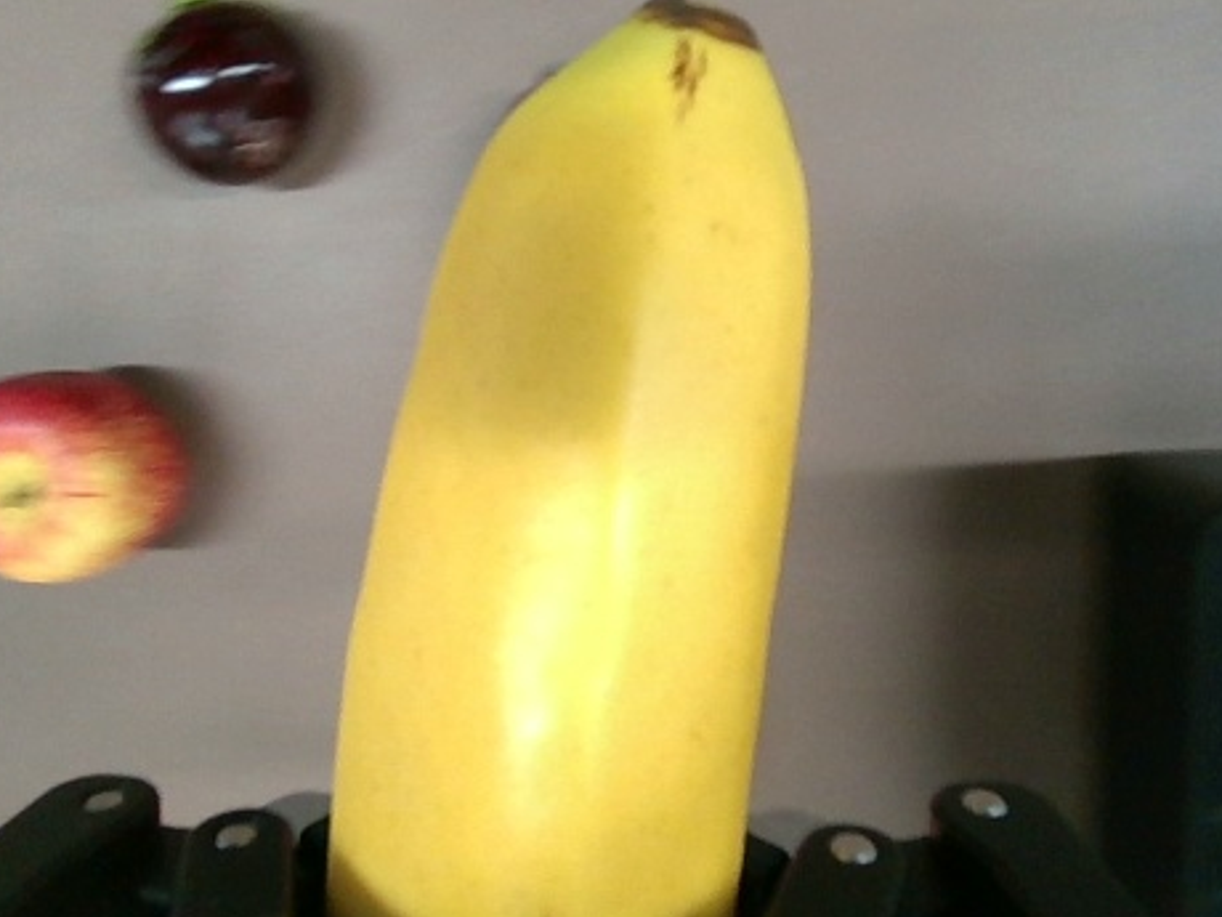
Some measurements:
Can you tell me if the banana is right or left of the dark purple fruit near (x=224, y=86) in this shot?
right
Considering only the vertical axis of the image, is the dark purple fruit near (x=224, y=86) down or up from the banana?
up
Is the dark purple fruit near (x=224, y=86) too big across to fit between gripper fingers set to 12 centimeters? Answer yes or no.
no
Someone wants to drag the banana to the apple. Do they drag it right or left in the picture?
left
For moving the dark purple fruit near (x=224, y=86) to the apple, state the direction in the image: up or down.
down
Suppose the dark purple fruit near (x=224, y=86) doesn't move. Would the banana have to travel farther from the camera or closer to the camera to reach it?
farther
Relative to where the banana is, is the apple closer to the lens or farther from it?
farther
